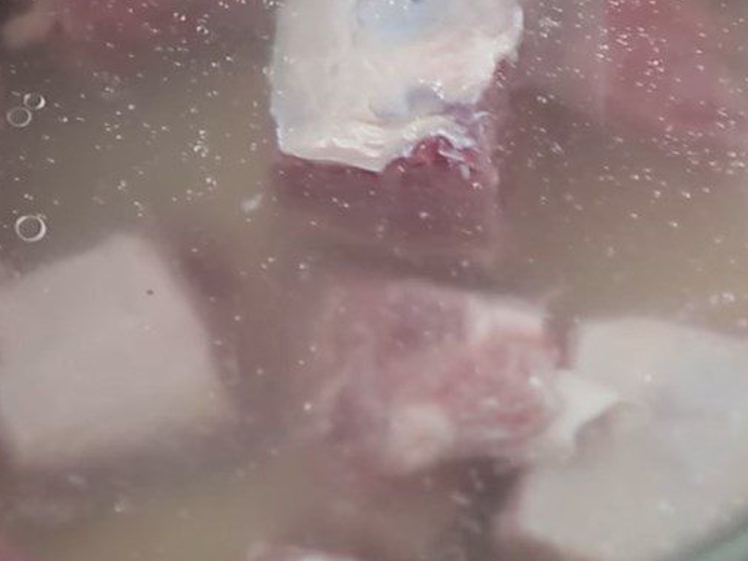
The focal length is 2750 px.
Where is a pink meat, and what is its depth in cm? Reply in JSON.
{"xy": [394, 98], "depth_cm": 39.7}
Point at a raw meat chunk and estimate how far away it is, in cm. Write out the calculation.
Pixel: (436, 379)
Opposite edges: (305, 364), (608, 400)
Span in pixels = √((608 − 305)² + (400 − 364)²) = 305 px
Real span ≈ 4.1 cm
Distance = focal length × real span / span in pixels = 2750 × 4.1 / 305 = 37.0 cm
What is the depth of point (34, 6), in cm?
42.1
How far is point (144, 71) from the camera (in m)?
0.41
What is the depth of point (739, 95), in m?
0.41
